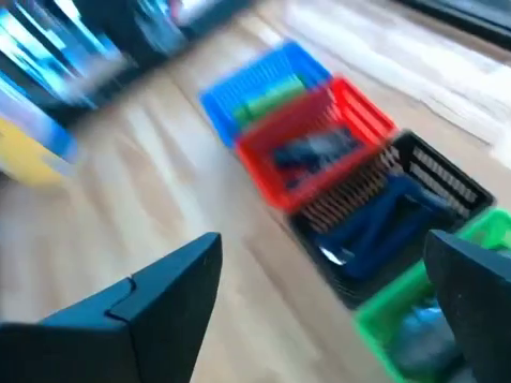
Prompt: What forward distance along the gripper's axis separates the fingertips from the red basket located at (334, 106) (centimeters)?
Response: Something like 34.7cm.

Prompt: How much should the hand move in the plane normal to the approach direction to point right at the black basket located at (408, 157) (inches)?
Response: It's 4.1in right and 1.5in down.

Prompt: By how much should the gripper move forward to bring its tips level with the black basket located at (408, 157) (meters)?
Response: About 0.258m along the axis.

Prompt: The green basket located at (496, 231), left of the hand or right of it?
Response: Right, no doubt.

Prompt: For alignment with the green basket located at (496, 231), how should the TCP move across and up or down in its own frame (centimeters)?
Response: Move 15.5cm right and 7.7cm down.

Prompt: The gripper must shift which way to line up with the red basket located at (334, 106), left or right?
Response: The answer is right.

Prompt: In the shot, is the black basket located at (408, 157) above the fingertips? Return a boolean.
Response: True.

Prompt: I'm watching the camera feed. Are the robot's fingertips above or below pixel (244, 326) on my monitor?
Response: The robot's fingertips appear above pixel (244, 326) in the image.

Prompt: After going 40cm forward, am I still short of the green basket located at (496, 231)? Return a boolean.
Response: false

